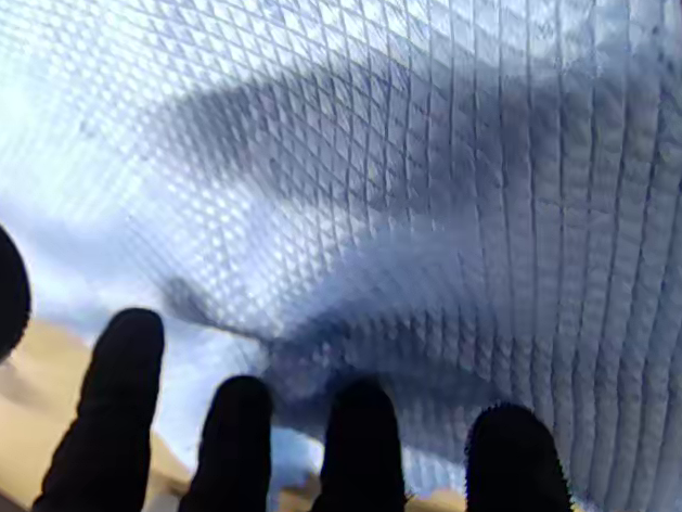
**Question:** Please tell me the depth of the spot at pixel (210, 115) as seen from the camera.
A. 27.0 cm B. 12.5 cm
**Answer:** B.

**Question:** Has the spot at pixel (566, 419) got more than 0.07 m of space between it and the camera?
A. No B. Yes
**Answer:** B.

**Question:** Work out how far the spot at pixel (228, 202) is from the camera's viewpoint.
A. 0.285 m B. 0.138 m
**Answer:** B.

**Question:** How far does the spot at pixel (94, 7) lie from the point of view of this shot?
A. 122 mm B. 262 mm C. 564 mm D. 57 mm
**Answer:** A.

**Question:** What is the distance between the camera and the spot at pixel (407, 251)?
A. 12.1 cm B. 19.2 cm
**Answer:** A.

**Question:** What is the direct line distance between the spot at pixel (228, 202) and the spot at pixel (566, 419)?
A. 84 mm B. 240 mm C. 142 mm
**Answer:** A.

